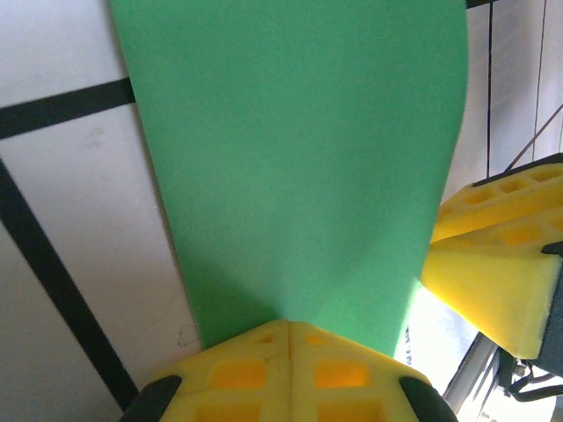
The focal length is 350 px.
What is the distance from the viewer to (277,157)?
8.4cm

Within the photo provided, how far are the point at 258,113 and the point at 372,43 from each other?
0.05 metres

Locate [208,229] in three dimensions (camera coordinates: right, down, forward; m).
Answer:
(-0.015, 0.004, 0.074)

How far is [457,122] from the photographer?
0.15m

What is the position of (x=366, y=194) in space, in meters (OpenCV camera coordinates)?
(0.027, -0.006, 0.111)

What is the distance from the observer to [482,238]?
0.357 ft

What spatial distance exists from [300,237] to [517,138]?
209 mm

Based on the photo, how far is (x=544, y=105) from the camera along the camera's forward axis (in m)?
0.26

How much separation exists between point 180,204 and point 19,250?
27 mm

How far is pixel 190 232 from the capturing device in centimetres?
7.1

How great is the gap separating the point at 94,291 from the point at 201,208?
2.5 centimetres

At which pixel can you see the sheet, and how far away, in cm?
(299,158), 8.9 cm

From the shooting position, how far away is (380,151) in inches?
4.42

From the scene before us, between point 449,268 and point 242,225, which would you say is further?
point 449,268

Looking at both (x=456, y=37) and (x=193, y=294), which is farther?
(x=456, y=37)

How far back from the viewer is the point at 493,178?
141mm

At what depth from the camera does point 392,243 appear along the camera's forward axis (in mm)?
126
